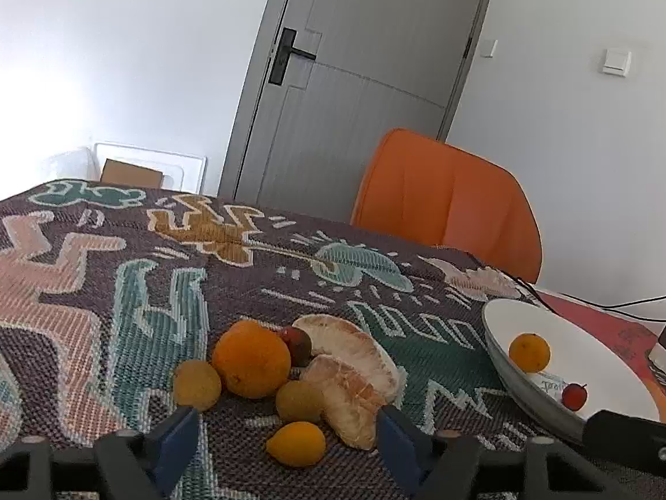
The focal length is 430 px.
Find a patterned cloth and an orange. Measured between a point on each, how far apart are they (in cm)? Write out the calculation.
Patterned cloth: pixel (51, 317), depth ≈ 24.1 cm
Orange: pixel (251, 357), depth ≈ 22.7 cm
Gap across the image ≈ 13.0 cm
Depth gap = 24.1 − 22.7 = 1.4 cm
Straight-line distance = √(gap across the image² + depth gap²) = √(13.0² + 1.4²) = 13.1 cm
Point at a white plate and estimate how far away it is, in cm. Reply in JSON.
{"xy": [582, 359], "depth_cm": 37.4}
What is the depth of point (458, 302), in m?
0.445
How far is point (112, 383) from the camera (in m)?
0.219
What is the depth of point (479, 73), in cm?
147.8
